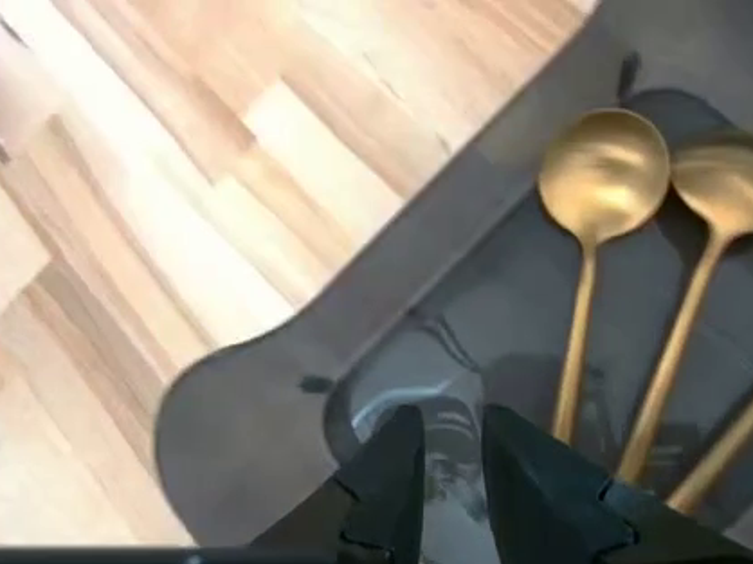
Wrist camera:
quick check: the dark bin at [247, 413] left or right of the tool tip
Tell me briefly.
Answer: Easy: left.
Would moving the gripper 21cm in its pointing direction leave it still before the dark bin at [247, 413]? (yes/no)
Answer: no
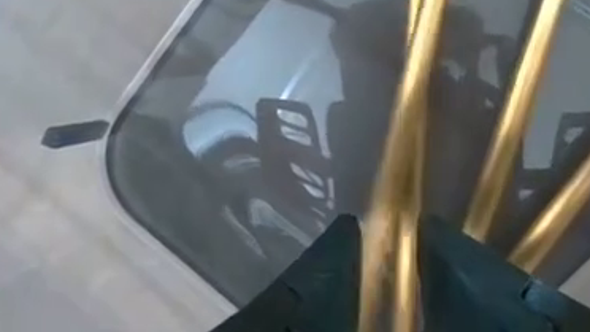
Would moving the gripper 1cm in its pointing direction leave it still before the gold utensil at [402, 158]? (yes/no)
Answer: yes
